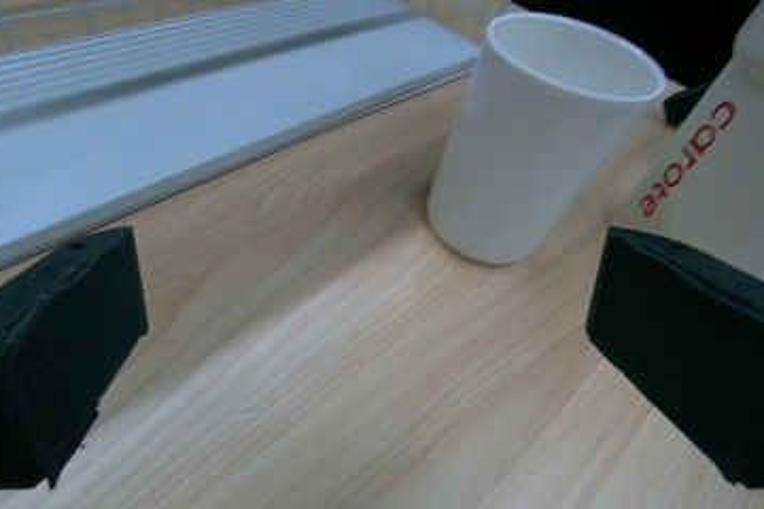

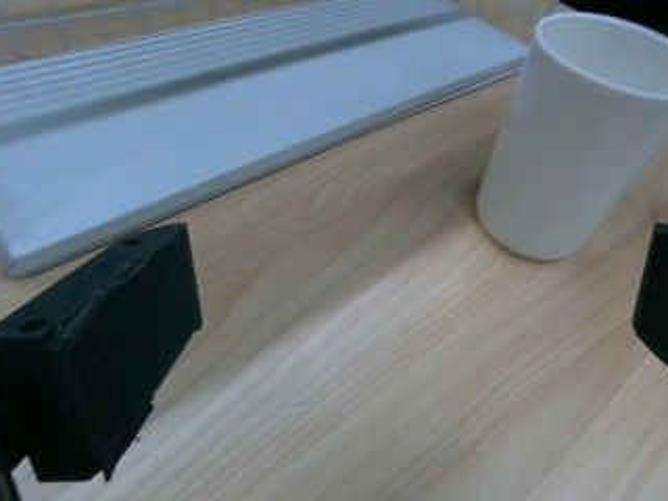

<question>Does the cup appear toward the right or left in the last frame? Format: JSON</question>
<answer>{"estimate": "right"}</answer>
